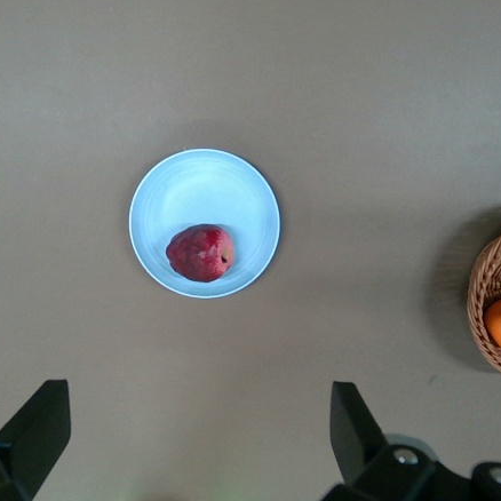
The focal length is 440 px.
> If a lidar swept both from the same distance, which of the blue plate seen at x=197, y=187 or the dark red apple would it hit with more beams?
the blue plate
> Suppose a life-size photo of the dark red apple is scaled to the real-world size of the blue plate seen at x=197, y=187. Does it get reduced?
no
